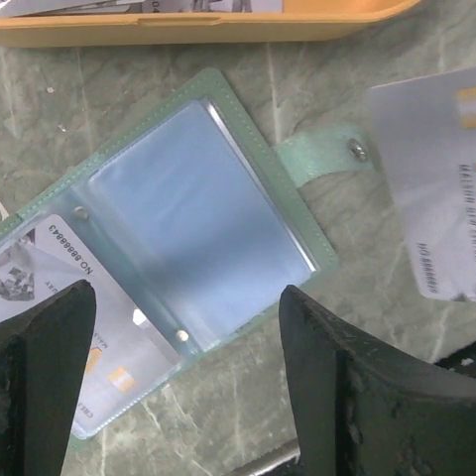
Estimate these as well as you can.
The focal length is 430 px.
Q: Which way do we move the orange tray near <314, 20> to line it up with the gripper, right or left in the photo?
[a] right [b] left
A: b
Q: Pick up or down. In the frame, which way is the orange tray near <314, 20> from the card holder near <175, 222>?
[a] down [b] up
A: b
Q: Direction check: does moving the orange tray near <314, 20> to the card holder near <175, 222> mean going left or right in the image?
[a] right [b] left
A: b
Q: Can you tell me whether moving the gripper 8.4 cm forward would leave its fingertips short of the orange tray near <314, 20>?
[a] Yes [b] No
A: b
